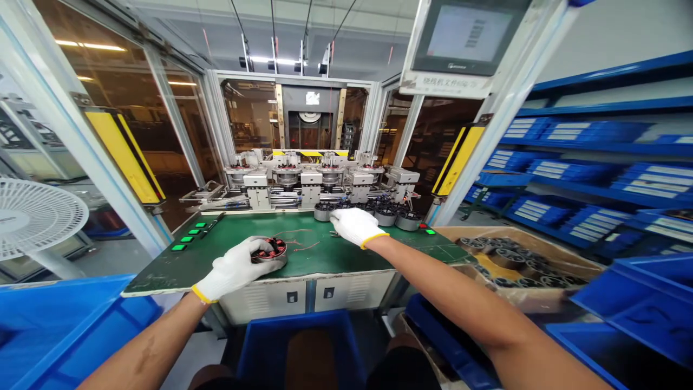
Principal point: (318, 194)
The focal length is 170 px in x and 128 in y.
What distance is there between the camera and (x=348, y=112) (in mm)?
1448

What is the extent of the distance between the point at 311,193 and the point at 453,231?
21.04 inches

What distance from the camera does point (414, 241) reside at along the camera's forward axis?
0.452 m

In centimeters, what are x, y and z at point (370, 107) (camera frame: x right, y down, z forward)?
(31.0, -68.3, 100.3)

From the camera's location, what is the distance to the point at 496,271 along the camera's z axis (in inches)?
20.89

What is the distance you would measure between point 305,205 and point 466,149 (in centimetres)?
49.1

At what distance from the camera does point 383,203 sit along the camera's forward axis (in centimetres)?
57.2

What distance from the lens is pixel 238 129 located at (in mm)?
6203

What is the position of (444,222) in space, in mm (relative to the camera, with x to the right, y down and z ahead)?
(445, 128, 595)

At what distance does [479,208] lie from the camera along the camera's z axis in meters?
2.415

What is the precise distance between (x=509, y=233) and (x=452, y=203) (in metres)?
0.306

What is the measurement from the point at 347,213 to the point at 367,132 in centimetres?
97.2

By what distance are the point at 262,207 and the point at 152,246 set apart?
33.9 cm

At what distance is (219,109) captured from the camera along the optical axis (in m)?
0.930

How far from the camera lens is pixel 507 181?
1.829m

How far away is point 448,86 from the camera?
37.2 cm

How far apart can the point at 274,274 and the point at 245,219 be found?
306mm

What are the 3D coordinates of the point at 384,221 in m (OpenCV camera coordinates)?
(0.201, 0.105, 0.507)
